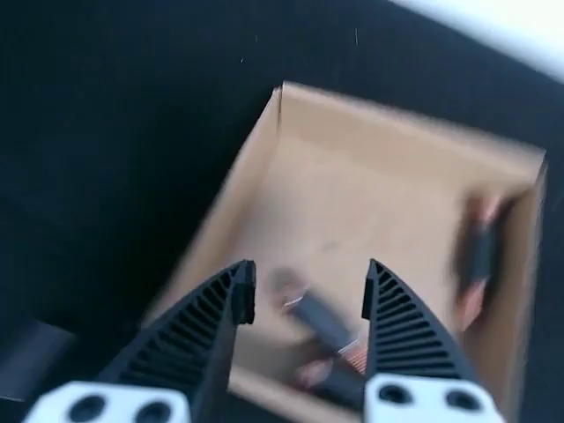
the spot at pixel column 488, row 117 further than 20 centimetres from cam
Yes
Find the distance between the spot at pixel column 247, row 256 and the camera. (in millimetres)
It's 229 millimetres away.
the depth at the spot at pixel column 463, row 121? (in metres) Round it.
Close to 0.28 metres.
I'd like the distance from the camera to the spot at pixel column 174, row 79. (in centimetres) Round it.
I'd say 28 centimetres.
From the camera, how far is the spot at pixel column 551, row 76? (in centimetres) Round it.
31 centimetres.
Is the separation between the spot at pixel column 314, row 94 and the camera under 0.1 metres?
No
